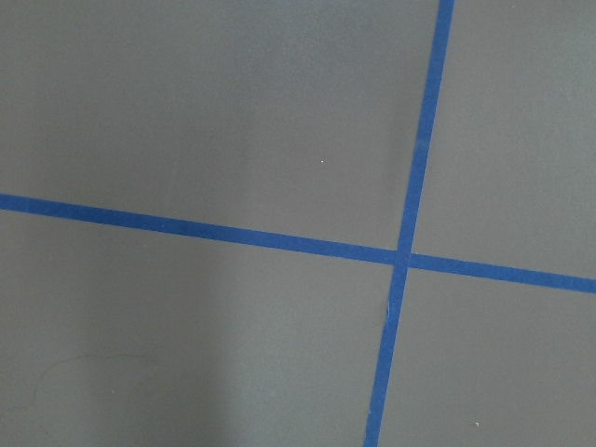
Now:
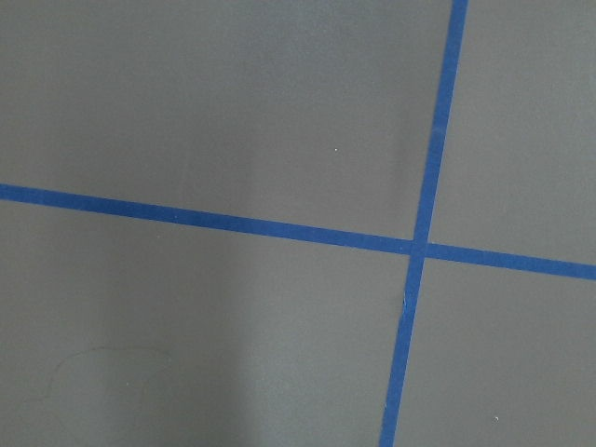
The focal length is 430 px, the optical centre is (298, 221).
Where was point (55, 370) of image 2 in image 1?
[39, 378]
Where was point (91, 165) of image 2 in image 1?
[78, 174]
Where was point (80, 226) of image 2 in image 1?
[66, 235]
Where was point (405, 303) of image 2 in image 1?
[389, 312]
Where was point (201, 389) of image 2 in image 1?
[187, 397]
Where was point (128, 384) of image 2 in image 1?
[113, 392]
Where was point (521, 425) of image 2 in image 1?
[500, 430]
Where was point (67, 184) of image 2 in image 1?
[54, 193]
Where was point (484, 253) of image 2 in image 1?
[466, 264]
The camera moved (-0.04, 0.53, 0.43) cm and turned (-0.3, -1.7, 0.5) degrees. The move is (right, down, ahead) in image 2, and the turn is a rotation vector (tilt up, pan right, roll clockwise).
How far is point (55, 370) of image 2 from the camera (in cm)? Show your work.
In image 1: (39, 378)
Lens distortion: small
Without the rotation = (39, 378) rotated by (0.3, 1.7, -0.5) degrees = (58, 375)
Shift in y = 375 − 370 = 5 px, too small to triangulate
Depth ≈ 28.4 cm
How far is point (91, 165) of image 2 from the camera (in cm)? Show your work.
In image 1: (78, 174)
Lens distortion: small
Without the rotation = (78, 174) rotated by (0.3, 1.7, -0.5) degrees = (93, 174)
Shift in y = 174 − 165 = 9 px, too small to triangulate
Depth ≈ 27.4 cm
